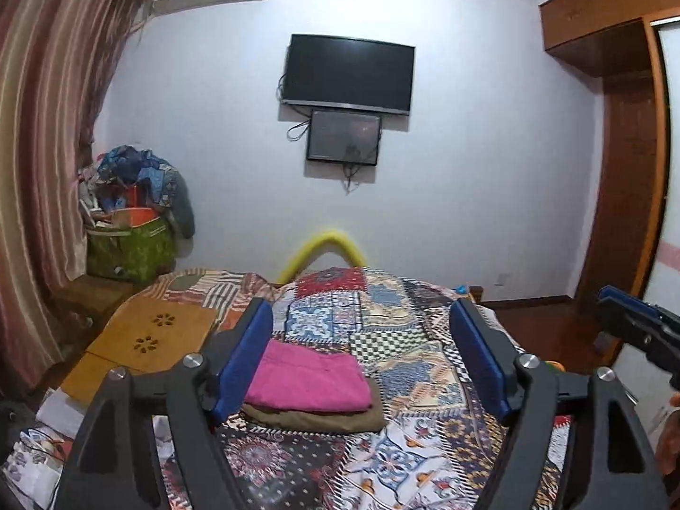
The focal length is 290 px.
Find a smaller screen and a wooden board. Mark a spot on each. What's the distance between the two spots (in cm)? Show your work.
Smaller screen: pixel (344, 137), depth ≈ 155.8 cm
Wooden board: pixel (152, 338), depth ≈ 62.8 cm
Offset across the image ≈ 95.5 cm
Depth offset = 155.8 − 62.8 = 93.0 cm
Straight-line distance = √(offset across the image² + depth offset²) = √(95.5² + 93.0²) = 133.3 cm
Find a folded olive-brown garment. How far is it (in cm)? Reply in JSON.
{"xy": [313, 419], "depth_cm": 43.6}
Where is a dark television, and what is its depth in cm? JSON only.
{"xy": [348, 73], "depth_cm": 147.3}
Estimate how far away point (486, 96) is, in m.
1.652
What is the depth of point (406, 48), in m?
1.471
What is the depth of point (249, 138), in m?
1.562
